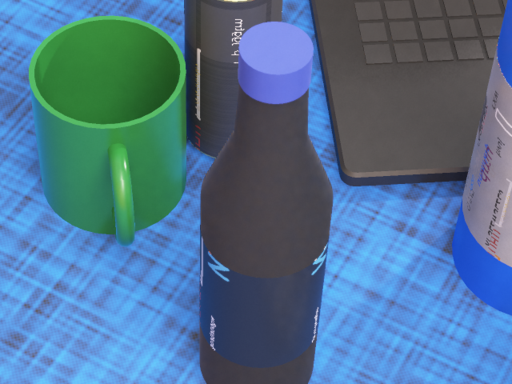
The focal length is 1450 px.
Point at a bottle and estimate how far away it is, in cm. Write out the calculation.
Pixel: (265, 222)
Opposite edges: (201, 202), (332, 203)
Size in the image = √((332 - 201)² + (203 - 202)²) = 131 px
True size ≈ 5.9 cm
Distance from the camera = focal length · true size / size in the image = 1450 · 5.9 / 131 = 65.3 cm
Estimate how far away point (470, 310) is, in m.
0.78
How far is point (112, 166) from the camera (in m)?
0.74
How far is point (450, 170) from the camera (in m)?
0.83
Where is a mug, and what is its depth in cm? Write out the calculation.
Pixel: (110, 90)
Opposite edges: (107, 16), (107, 234)
Size in the image = 234 - 16 = 218 px
True size ≈ 12.0 cm
Distance from the camera = focal length · true size / size in the image = 1450 · 12.0 / 218 = 79.8 cm
